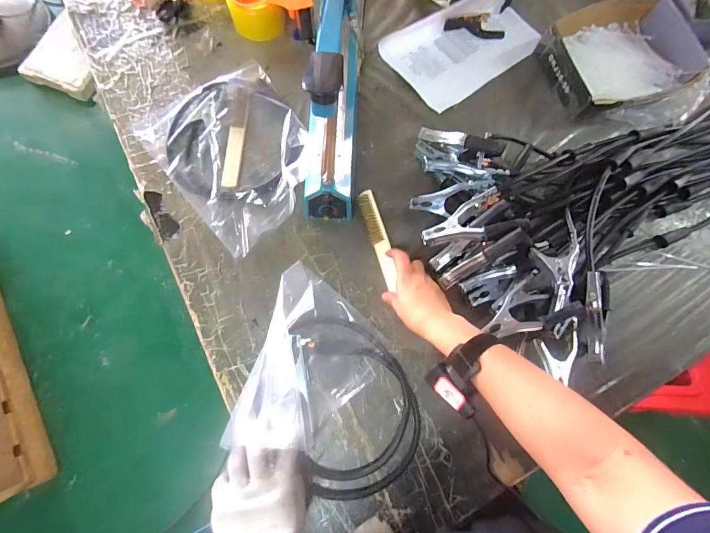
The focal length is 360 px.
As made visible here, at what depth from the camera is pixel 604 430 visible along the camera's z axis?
0.302 m

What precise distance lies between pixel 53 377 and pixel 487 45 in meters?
1.559

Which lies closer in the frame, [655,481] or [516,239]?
[655,481]

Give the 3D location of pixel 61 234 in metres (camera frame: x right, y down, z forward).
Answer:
(-1.050, -0.119, 1.308)

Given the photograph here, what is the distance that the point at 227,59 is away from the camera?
2.172ft

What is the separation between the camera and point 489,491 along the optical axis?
50.9 cm

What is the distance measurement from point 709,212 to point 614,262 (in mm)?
215

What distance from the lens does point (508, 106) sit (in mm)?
645

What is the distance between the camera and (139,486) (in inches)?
46.70

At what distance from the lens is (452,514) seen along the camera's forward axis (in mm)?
497

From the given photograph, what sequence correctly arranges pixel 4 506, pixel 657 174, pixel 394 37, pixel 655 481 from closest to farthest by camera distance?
1. pixel 655 481
2. pixel 657 174
3. pixel 394 37
4. pixel 4 506

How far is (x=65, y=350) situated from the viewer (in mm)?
1232

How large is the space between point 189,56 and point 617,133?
2.602 ft

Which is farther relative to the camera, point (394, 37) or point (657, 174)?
point (394, 37)

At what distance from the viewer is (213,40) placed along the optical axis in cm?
67.1

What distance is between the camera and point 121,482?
117.6 centimetres

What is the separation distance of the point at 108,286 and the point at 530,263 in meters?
1.352

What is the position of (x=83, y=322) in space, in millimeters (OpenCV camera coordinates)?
(-923, 189, 1253)

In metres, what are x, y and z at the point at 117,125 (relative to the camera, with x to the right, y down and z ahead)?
(-0.412, -0.246, 0.626)

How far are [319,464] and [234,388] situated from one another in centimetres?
15.7

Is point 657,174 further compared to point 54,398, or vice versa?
point 54,398

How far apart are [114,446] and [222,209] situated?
1079 millimetres

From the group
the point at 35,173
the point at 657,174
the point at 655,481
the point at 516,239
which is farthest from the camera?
the point at 35,173
